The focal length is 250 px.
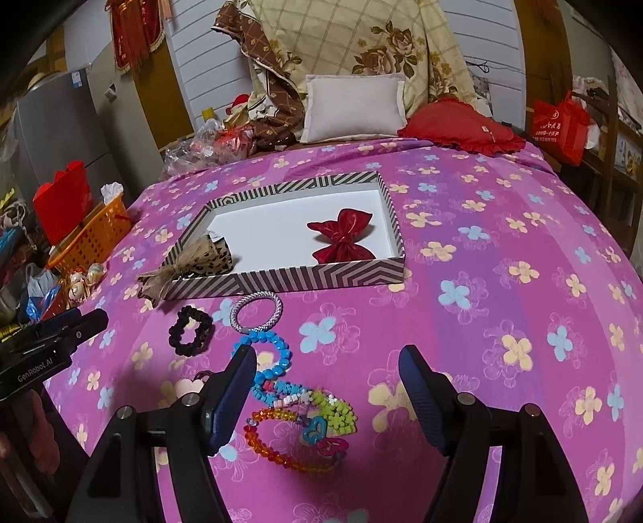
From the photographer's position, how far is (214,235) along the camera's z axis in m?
0.41

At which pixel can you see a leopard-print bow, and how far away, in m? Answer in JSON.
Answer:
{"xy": [189, 262], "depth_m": 0.278}

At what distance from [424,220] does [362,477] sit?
323mm

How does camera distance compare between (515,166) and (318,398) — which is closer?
(318,398)

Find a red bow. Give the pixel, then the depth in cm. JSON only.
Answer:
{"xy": [342, 237], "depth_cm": 29.4}

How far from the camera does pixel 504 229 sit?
289 millimetres

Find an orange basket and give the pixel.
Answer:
(93, 237)

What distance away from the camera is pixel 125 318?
307 mm

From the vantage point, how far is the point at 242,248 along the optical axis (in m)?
0.35

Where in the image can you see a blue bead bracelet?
(265, 354)

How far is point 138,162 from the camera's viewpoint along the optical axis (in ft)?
4.04

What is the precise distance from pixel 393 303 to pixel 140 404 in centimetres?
30.6

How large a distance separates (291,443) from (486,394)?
0.537 ft

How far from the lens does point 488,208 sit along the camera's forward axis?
329mm

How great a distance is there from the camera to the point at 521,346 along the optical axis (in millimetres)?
175

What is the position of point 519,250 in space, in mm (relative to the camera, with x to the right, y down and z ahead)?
(263, -47, 257)

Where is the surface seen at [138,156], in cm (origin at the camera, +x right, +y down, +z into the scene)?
(-129.9, -90.6, 119.4)

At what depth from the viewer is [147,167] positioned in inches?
49.69

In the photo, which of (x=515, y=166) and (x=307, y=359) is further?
(x=515, y=166)

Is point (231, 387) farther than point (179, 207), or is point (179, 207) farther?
point (179, 207)

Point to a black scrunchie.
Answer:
(191, 330)

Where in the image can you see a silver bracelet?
[257, 310]

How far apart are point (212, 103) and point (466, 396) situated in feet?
4.89
